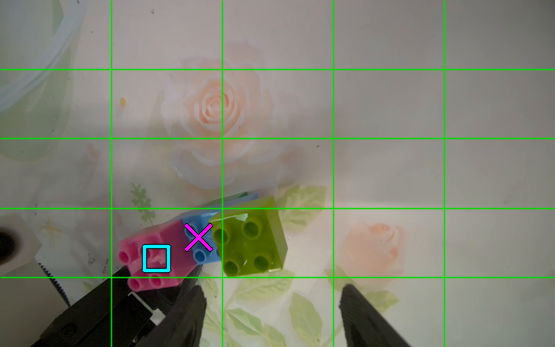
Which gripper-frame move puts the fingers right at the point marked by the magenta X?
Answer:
Left 4.7 centimeters, then up 0.4 centimeters, then forward 3.2 centimeters.
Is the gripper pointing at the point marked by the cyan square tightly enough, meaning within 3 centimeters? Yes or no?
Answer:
No.
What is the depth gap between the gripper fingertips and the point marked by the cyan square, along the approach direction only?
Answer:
1.9 centimeters.
